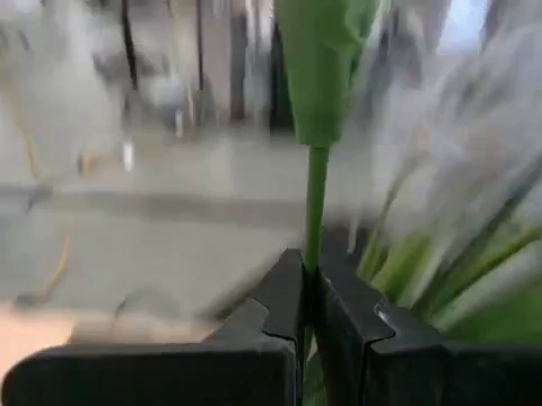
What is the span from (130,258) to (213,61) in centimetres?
173.0

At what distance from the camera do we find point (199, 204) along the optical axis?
1.774 m

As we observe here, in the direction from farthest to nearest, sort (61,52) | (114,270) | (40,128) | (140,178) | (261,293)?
(61,52) → (40,128) → (140,178) → (114,270) → (261,293)

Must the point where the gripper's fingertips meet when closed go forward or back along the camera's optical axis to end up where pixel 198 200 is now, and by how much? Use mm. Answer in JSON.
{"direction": "forward", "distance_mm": 1686}

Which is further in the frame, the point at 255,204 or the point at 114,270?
the point at 255,204

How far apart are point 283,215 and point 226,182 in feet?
1.281

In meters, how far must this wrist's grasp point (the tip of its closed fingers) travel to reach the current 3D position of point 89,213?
1.795

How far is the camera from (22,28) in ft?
10.471

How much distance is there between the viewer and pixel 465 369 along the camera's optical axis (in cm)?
3.5

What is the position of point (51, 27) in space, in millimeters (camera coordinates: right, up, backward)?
(-1901, 1518, -3157)

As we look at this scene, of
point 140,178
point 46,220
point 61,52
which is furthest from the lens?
point 61,52

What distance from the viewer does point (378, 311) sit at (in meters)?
0.068

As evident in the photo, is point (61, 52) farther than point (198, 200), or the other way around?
point (61, 52)

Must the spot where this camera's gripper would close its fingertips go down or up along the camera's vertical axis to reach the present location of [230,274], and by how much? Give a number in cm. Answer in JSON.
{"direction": "down", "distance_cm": 26.5}

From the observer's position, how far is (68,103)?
8.260 ft

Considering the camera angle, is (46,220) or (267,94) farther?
(267,94)

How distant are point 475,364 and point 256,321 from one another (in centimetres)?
3.8

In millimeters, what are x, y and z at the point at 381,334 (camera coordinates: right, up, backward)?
(18, -22, -60)

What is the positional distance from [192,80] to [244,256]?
1.780 metres

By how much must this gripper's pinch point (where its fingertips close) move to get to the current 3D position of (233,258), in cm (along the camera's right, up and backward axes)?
(-16.8, -21.1, -140.6)

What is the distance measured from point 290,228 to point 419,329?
161.3cm

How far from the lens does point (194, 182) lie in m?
1.909

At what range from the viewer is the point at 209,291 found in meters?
1.386

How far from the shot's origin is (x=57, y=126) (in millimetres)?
2276

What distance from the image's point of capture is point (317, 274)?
0.294 feet

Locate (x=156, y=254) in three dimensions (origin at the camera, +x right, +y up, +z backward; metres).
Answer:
(-0.477, -0.214, -1.520)

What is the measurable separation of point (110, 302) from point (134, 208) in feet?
1.734
